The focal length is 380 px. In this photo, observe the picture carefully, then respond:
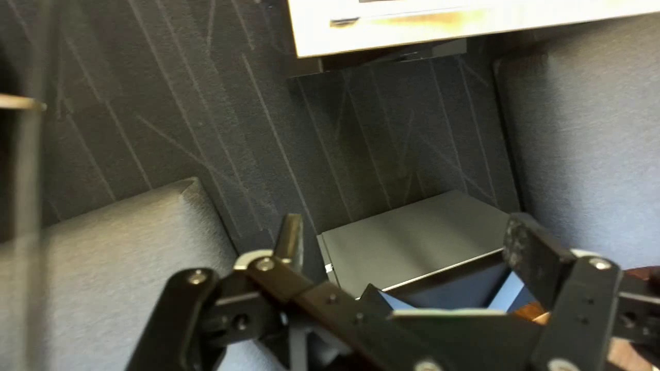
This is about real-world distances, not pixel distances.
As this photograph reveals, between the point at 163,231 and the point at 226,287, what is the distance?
98.1 centimetres

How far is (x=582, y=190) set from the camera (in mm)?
1220

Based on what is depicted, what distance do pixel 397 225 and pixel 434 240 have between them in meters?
0.210

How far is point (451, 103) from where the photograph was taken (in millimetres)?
1456

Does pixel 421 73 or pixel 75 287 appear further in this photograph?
pixel 421 73

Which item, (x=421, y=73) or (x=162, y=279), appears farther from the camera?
(x=421, y=73)

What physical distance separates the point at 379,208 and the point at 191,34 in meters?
0.921

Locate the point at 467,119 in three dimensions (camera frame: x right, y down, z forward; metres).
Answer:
(0.528, -0.264, 1.481)

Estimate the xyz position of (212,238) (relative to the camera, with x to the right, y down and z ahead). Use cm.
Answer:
(-35.1, 15.0, 110.8)

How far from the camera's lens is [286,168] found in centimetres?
141.3

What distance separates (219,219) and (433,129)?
2.829 ft

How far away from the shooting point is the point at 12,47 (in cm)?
119.9

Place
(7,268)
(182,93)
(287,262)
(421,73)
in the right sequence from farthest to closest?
(421,73)
(182,93)
(7,268)
(287,262)

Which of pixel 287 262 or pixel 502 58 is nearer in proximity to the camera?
pixel 287 262

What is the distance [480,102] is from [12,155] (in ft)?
5.516

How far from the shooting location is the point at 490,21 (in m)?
0.567

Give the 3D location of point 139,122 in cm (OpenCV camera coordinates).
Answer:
(-66.5, -22.4, 130.7)

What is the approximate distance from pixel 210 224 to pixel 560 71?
44.74 inches

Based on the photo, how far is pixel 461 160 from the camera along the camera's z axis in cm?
151.3

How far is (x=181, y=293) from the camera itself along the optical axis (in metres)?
0.100

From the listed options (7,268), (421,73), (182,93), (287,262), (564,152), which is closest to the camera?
(287,262)

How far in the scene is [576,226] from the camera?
1.283 meters

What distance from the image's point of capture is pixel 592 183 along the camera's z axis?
3.934ft
